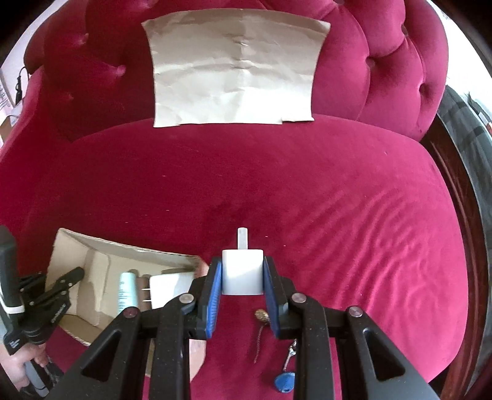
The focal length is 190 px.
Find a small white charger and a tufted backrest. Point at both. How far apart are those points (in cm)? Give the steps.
Small white charger: at (241, 264), depth ~ 11.4 cm
Tufted backrest: at (371, 90), depth ~ 27.4 cm
Offset across the image ~ 40.5 cm
Depth offset = 27.4 - 11.4 = 16.0 cm
Distance = sqrt(offset across the image**2 + depth offset**2) = sqrt(40.5**2 + 16.0**2) = 43.5 cm
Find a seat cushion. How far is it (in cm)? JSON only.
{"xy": [349, 204], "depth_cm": 23.7}
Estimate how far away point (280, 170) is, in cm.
26.2
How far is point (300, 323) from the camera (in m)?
0.062
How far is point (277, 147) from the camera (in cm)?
28.2
